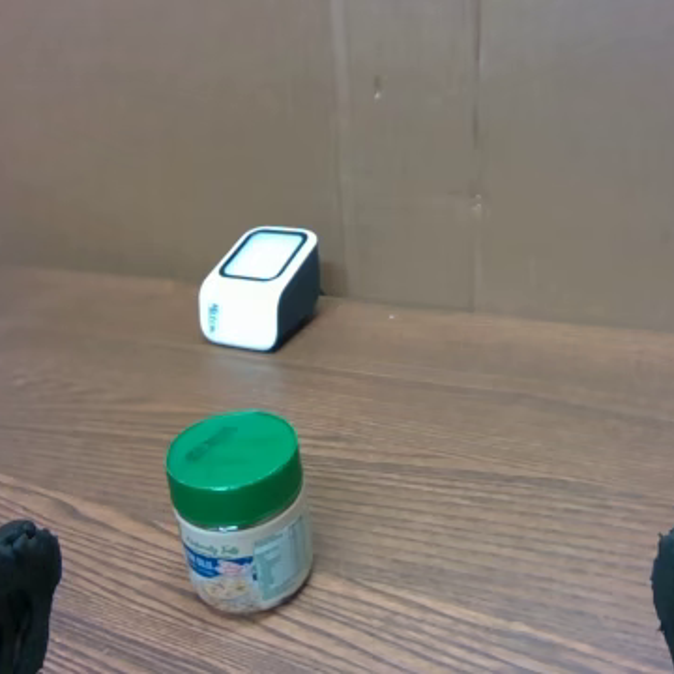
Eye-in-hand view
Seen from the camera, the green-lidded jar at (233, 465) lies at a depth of 28.9cm.
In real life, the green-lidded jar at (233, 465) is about 10.0cm long.
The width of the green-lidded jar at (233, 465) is 6.2cm.
